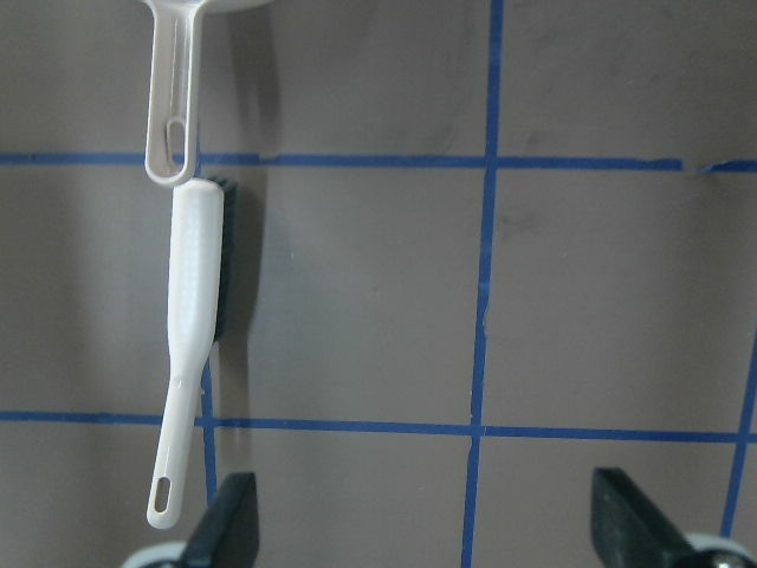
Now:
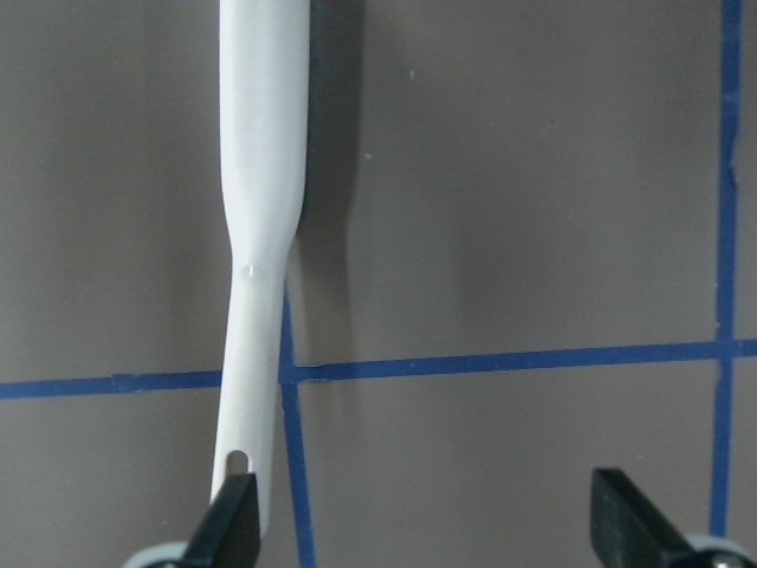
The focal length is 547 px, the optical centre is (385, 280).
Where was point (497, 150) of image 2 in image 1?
[341, 303]
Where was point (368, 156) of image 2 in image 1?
[263, 299]
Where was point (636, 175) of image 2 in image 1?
[425, 325]
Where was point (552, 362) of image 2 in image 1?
[371, 429]
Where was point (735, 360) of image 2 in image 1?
[481, 437]
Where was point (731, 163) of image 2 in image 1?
[483, 324]
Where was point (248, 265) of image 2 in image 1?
[179, 378]
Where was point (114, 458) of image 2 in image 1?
[97, 462]
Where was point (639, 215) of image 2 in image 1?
[426, 349]
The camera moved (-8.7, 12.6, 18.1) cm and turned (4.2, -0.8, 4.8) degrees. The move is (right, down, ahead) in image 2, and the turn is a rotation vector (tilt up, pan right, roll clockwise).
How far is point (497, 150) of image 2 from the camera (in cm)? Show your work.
Same point in image 1: (341, 303)
Lens distortion: small
With the camera's turn undone = (341, 303) rotated by (-4.2, 0.8, -4.8) degrees = (352, 347)
Parallax in y = 347 - 150 = 197 px
Pixels from centre = 347 - 280 = 67 px
Depth = (focal length * move down - pixels from centre * move ahead) / parallax = (547 * 12.6 - 67 * 18.1) / 197 = (6892.2 - 1212.7) / 197 = 5679.5 / 197 = 28.8 cm
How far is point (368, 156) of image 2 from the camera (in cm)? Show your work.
Same point in image 1: (263, 299)
Lens distortion: small
With the camera's turn undone = (263, 299) rotated by (-4.2, 0.8, -4.8) degrees = (274, 349)
Parallax in y = 349 - 156 = 193 px
Pixels from centre = 349 - 280 = 69 px
Depth = (focal length * move down - pixels from centre * move ahead) / parallax = (547 * 12.6 - 69 * 18.1) / 193 = (6892.2 - 1248.9) / 193 = 5643.3 / 193 = 29.2 cm
